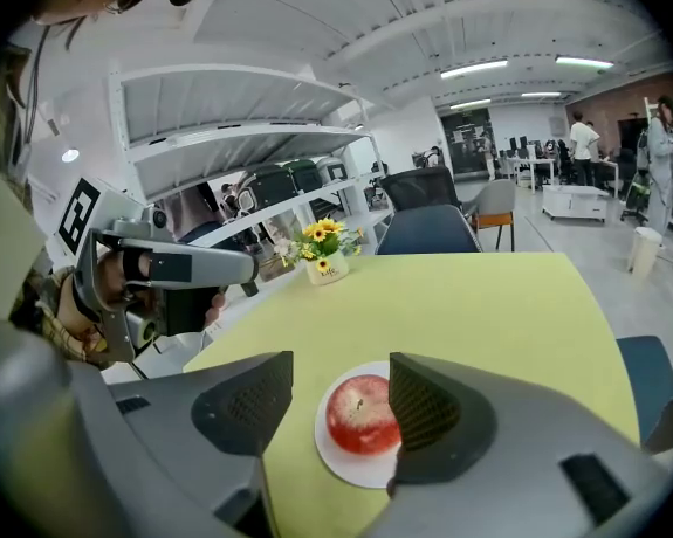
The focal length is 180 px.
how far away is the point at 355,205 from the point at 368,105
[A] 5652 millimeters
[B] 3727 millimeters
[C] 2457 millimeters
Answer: [B]
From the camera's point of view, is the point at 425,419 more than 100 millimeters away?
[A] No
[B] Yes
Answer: [A]
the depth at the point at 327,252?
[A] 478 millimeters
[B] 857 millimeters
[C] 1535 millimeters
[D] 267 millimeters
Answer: [A]
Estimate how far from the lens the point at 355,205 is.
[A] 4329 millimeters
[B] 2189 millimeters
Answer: [B]
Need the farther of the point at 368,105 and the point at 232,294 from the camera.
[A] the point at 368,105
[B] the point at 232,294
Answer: [A]
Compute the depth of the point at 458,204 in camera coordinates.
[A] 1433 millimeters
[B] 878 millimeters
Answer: [B]
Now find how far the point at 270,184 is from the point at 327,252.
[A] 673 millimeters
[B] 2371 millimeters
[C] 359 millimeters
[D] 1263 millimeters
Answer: [A]
